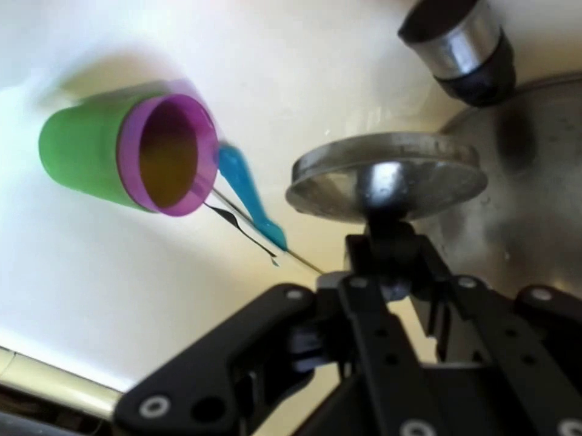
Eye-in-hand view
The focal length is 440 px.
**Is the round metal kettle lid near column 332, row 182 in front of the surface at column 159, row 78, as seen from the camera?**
yes

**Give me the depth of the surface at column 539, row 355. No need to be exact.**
about 9 cm

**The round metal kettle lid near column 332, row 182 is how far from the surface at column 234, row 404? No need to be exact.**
about 8 cm

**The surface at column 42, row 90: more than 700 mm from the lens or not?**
no

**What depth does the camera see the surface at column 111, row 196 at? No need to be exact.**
about 29 cm

